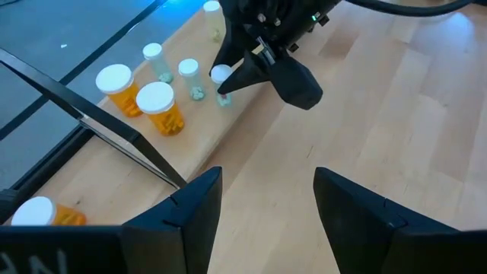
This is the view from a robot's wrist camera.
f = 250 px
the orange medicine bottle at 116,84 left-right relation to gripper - left
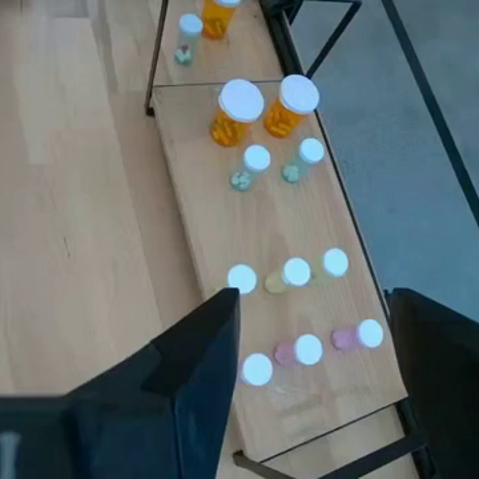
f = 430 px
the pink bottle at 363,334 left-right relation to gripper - right
